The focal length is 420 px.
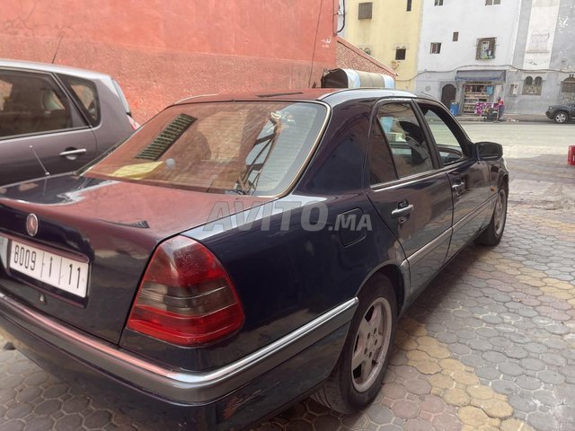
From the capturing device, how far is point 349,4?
35531 mm

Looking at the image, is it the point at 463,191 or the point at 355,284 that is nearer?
the point at 355,284

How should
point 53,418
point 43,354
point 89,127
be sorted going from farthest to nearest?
1. point 89,127
2. point 53,418
3. point 43,354

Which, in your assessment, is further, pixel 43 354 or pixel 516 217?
pixel 516 217

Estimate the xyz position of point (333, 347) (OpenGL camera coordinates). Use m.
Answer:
(0.19, -0.55, -1.76)

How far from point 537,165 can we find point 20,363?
34.0ft

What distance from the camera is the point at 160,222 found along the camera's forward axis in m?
1.44

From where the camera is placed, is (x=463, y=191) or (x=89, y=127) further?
(x=89, y=127)

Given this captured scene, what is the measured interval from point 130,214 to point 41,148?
7.78 ft

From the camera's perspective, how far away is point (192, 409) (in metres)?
1.30

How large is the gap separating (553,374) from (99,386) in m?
2.36

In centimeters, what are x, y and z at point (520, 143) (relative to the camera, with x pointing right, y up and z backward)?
(796, 247, -1443)

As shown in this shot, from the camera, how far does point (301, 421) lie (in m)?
2.06

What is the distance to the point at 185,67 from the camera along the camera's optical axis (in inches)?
310

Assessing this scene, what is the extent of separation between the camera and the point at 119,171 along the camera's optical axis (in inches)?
83.5

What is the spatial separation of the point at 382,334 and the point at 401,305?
215 mm

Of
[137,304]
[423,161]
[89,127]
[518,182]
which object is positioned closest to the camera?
[137,304]

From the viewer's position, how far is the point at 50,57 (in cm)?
615

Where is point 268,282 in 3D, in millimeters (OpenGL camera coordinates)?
(-67, -232, -1463)

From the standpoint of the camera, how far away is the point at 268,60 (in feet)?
31.3

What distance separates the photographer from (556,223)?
5.23 m

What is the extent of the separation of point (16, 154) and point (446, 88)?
121ft

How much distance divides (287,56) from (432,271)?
27.7 feet
